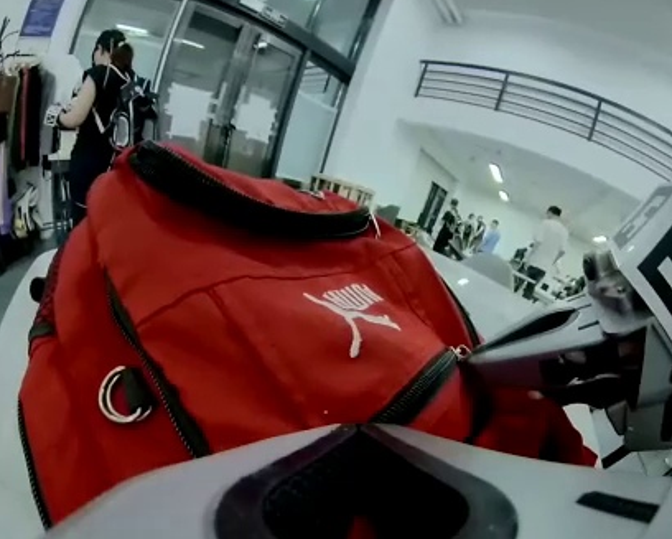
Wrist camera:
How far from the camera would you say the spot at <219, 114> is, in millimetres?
2599 millimetres
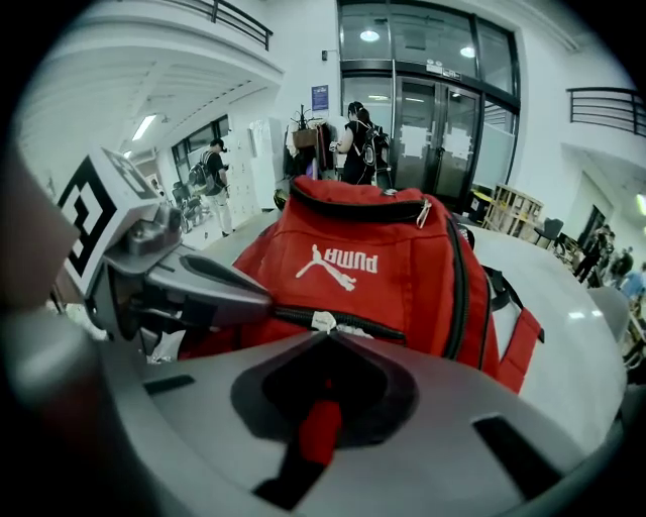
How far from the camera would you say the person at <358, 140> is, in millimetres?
1262 millimetres
